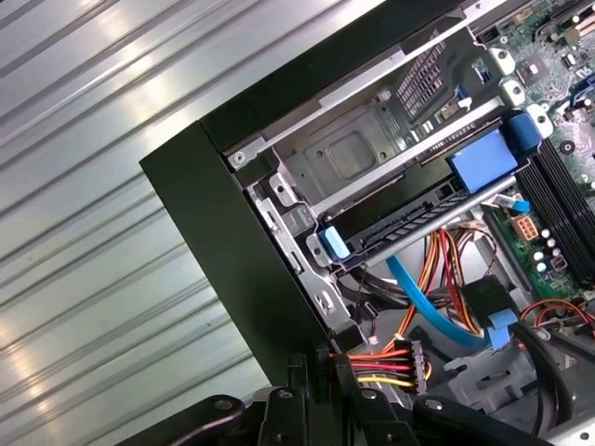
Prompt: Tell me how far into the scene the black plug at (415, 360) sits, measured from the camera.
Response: 171 mm.

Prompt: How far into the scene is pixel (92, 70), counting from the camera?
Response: 353 mm.

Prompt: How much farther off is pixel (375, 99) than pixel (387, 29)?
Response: 170 mm.

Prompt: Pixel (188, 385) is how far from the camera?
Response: 359 mm.

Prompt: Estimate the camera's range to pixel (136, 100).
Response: 353 mm.

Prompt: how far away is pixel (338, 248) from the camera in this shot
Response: 180 mm.

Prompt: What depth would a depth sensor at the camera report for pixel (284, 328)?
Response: 173 mm.

